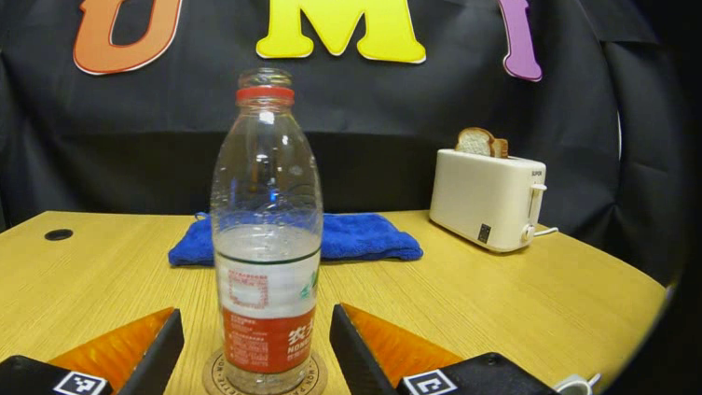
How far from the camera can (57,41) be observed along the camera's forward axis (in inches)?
12.07

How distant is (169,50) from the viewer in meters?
0.391

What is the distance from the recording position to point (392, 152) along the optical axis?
542mm

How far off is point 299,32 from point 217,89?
185 mm

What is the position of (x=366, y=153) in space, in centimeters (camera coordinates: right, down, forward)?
(3.0, -8.7, 52.6)

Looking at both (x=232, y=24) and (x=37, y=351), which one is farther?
(x=232, y=24)

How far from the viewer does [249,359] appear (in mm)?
129

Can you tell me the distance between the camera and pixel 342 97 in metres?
0.488

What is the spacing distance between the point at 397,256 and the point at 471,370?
0.298 m

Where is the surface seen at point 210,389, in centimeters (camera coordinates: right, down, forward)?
(-7.5, 13.8, 13.4)

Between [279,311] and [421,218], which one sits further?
[421,218]

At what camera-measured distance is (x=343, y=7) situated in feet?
1.487

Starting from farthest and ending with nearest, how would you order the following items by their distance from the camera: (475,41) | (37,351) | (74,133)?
1. (475,41)
2. (74,133)
3. (37,351)

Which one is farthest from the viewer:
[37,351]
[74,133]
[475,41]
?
[475,41]

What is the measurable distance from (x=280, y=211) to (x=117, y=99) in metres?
0.499

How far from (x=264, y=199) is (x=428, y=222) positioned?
0.461 m

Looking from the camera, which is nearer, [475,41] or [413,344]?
[413,344]

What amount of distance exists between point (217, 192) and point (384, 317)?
0.203 m

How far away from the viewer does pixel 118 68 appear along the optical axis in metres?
0.369

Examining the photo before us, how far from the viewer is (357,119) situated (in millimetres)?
503

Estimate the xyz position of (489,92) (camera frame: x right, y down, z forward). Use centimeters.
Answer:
(32.4, -24.9, 57.4)

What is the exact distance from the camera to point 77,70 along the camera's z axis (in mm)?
341

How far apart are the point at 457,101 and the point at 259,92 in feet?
1.757
